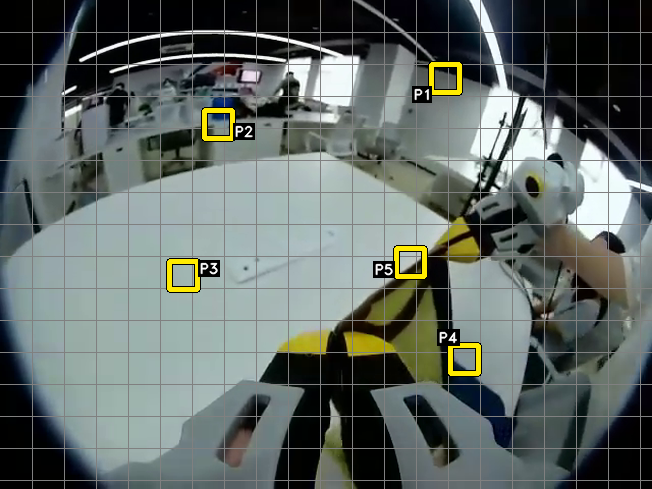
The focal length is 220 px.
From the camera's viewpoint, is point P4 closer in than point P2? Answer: yes
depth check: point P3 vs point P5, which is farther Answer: point P5
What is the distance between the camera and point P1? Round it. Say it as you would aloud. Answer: three hundred thirty centimetres
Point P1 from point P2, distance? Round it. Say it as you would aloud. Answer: four hundred sixty-two centimetres
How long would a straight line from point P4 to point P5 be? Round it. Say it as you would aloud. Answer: twenty-seven centimetres
